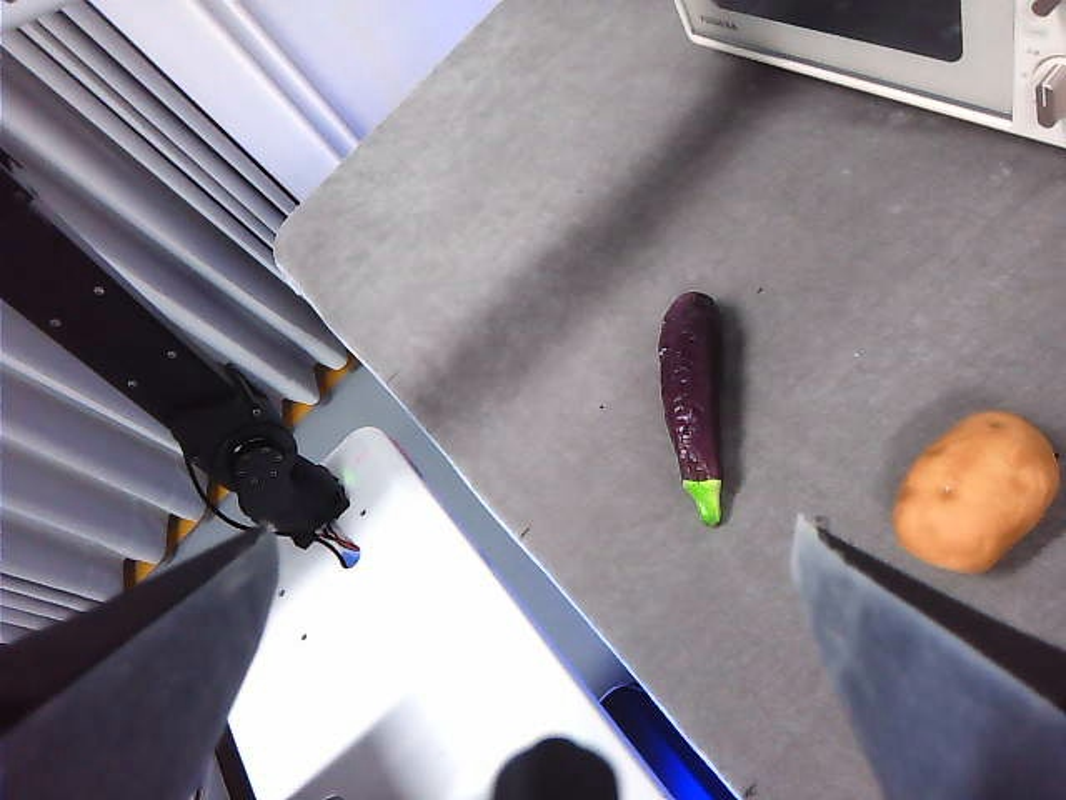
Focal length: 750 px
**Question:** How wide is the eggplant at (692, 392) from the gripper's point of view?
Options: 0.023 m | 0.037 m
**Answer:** 0.037 m

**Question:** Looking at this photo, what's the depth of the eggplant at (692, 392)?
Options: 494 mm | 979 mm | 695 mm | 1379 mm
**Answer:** 494 mm

